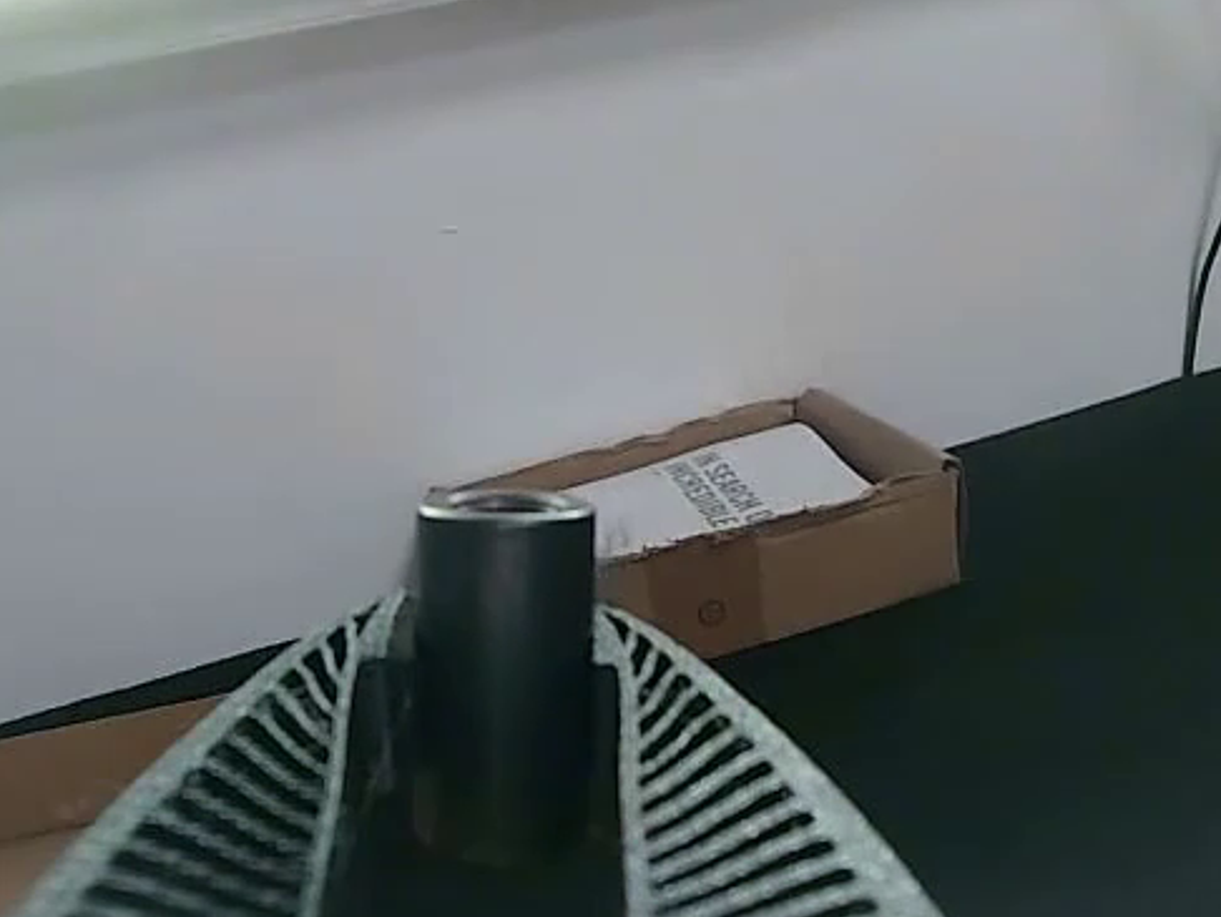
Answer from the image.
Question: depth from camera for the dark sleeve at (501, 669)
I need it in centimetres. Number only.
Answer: 12.3

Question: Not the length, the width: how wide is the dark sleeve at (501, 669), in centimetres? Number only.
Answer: 2.0

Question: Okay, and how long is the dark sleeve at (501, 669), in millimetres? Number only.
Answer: 41

